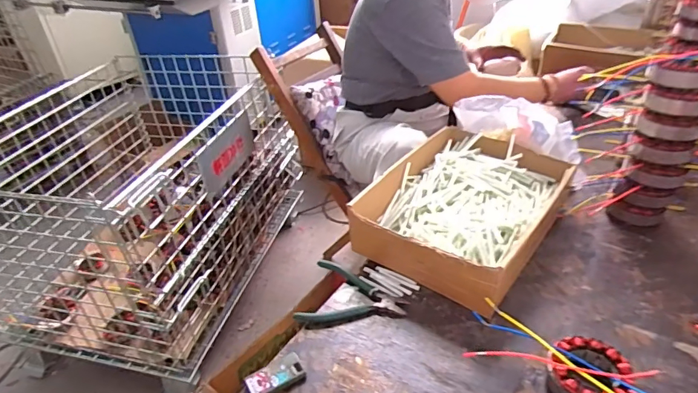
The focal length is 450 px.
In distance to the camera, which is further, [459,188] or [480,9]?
[480,9]

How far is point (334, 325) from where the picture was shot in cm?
61.0

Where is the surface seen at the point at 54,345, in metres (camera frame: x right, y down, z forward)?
(-0.763, 0.386, 1.177)

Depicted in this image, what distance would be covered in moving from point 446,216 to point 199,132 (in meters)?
0.61

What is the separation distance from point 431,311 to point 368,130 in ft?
1.82

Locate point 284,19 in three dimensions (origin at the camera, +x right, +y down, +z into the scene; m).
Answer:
(-0.298, -0.822, 2.101)

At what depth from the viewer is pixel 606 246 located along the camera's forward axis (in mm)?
706

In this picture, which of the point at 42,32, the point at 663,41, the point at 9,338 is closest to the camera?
the point at 663,41

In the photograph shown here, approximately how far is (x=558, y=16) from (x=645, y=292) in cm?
108.5

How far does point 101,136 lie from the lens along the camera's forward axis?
59.67 inches

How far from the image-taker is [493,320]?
60.3cm

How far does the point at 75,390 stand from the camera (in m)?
1.18

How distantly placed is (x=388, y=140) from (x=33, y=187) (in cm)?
108.8

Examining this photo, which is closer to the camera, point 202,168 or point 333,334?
point 333,334

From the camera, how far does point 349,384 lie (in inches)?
21.13

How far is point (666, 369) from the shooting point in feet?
1.72

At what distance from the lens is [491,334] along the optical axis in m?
0.58

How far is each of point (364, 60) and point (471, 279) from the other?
69.2 cm

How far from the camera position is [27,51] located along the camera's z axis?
214.5 cm

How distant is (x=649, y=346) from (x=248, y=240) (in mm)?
998

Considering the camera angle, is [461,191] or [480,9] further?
[480,9]

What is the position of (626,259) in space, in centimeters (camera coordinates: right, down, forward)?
(41.9, 9.4, 68.4)

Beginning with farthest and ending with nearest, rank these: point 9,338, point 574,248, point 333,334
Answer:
1. point 9,338
2. point 574,248
3. point 333,334
